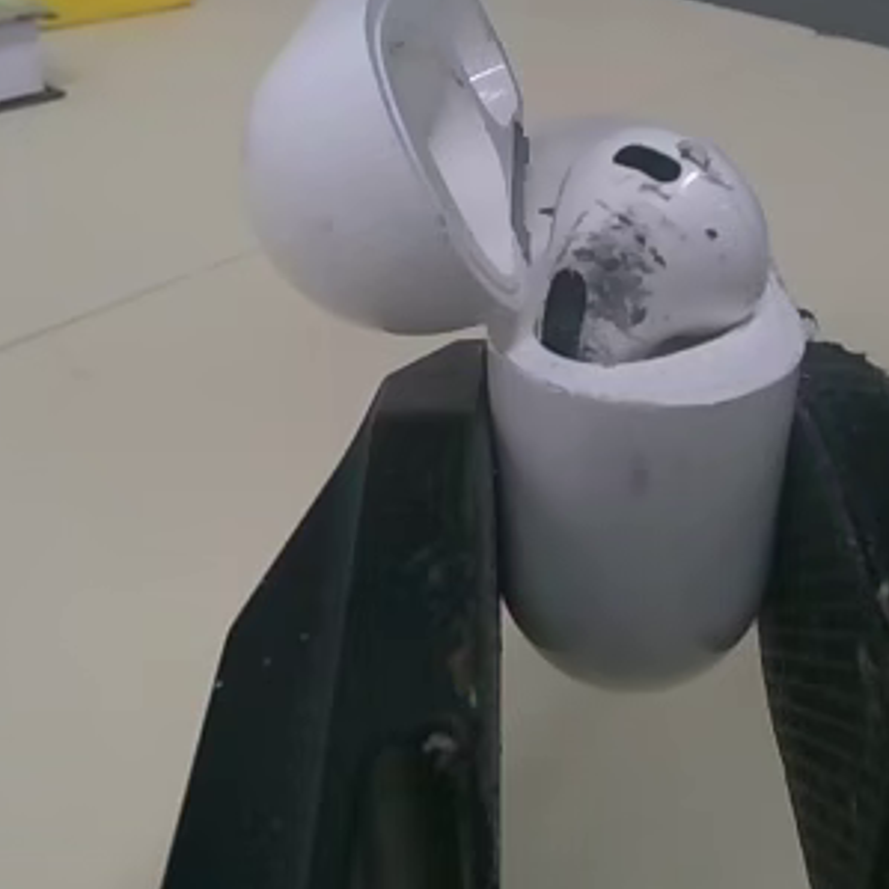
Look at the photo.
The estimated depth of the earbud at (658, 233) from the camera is 3 inches.
